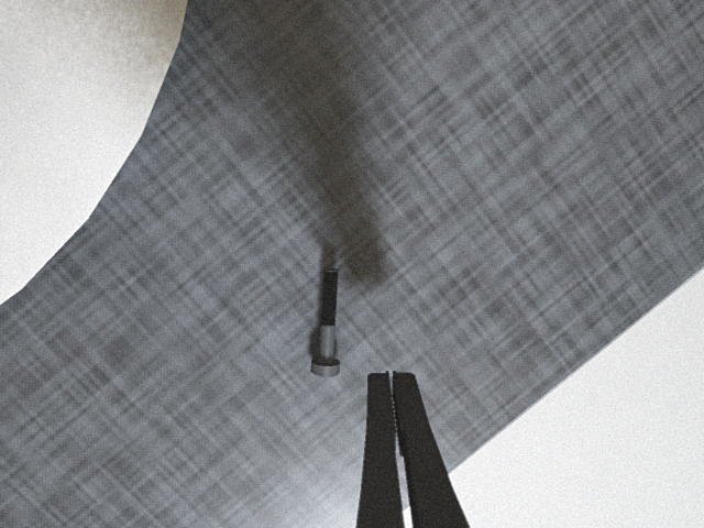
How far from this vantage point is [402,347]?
14.5 cm

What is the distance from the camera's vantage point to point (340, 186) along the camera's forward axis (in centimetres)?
13.7

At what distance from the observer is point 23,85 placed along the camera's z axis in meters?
0.12

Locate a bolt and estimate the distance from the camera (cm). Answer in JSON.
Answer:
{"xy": [328, 328], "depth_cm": 13.6}

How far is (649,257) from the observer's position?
0.15 metres

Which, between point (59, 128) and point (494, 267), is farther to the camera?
point (494, 267)

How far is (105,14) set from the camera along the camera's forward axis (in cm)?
11.3

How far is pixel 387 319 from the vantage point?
0.14 meters

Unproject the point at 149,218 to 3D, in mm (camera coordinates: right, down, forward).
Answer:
(-51, -11, 133)

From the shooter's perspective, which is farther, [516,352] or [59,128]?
[516,352]

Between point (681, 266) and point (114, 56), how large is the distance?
15.4cm

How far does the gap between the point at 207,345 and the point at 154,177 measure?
0.04 meters

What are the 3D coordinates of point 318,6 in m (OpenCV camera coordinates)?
(-0.008, -0.063, 0.130)

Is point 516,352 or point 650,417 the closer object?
point 516,352

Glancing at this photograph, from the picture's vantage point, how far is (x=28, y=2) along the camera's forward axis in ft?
0.37

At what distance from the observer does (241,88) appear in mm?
131

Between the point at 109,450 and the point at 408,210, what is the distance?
0.331 feet

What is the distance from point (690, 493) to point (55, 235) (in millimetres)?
1106
